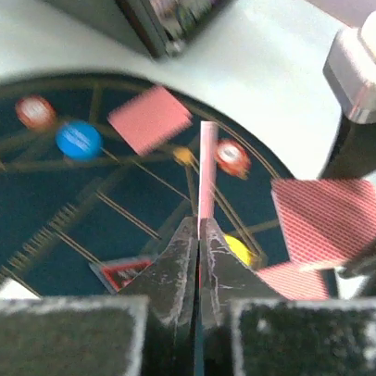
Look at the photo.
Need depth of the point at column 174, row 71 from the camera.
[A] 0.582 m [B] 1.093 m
A
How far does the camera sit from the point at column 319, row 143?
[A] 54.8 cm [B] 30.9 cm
A
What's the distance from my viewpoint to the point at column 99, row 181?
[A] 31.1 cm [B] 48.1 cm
B
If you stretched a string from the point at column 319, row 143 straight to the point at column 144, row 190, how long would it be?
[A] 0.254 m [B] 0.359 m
A
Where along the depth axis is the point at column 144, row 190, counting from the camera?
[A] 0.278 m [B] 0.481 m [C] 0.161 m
B
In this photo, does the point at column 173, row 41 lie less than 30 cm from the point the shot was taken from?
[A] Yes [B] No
B
